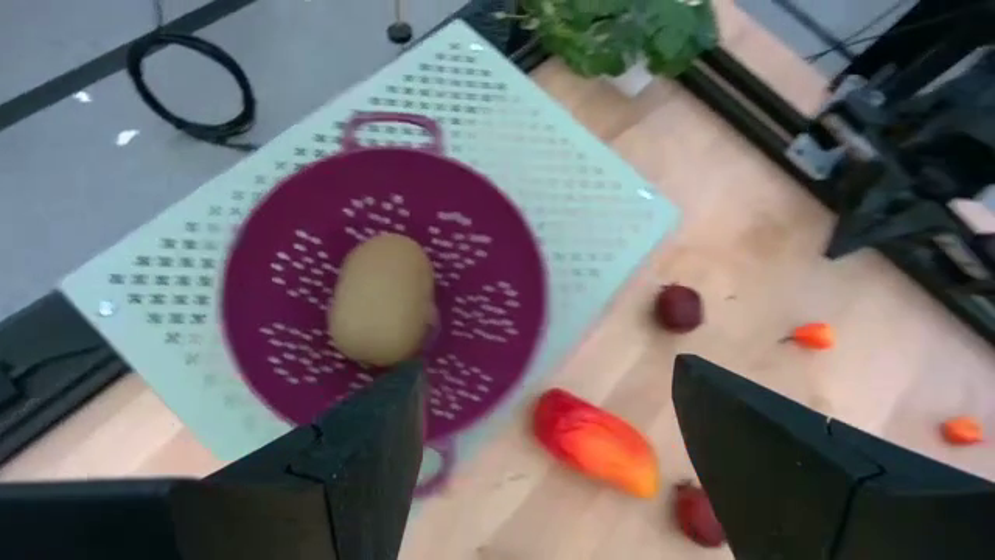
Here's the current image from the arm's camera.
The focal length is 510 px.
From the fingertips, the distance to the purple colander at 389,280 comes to 159mm.
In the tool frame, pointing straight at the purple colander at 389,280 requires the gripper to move down.
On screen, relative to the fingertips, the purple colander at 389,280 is higher.
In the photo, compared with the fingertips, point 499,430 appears lower.
